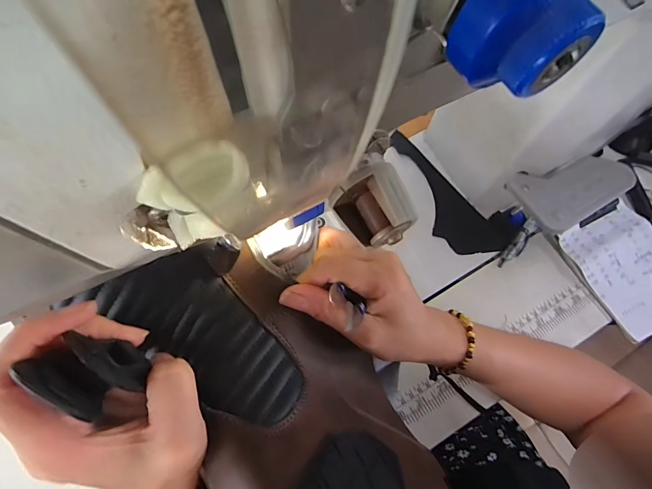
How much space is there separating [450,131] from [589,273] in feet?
0.716

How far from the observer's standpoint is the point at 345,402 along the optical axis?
250 mm

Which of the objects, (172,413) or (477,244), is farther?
(477,244)

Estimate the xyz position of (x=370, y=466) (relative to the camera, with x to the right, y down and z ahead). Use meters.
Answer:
(0.025, 0.123, 0.211)

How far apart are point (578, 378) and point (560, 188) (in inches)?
6.79

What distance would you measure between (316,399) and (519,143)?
0.282 m

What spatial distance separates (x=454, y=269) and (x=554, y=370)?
5.57 inches

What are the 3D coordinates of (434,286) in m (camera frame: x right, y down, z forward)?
(0.123, 0.047, 0.425)

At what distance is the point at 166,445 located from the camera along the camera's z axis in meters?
0.169

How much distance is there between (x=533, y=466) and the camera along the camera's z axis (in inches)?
19.38

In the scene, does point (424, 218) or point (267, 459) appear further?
point (424, 218)

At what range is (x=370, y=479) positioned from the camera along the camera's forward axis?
0.660 ft

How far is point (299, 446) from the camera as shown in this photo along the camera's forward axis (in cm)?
19.7

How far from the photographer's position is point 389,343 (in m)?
0.238

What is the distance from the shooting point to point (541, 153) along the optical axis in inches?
13.16

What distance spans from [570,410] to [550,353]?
0.052 m

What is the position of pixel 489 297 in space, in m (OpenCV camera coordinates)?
(0.183, 0.059, 0.415)

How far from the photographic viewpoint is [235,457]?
19.4 cm

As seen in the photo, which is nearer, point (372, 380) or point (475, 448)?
point (372, 380)

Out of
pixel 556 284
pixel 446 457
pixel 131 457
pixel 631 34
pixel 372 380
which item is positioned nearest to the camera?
pixel 131 457

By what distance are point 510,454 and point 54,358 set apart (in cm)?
54.1

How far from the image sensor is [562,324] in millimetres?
393

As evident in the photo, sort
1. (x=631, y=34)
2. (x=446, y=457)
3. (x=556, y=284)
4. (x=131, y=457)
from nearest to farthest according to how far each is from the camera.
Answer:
(x=131, y=457)
(x=631, y=34)
(x=556, y=284)
(x=446, y=457)
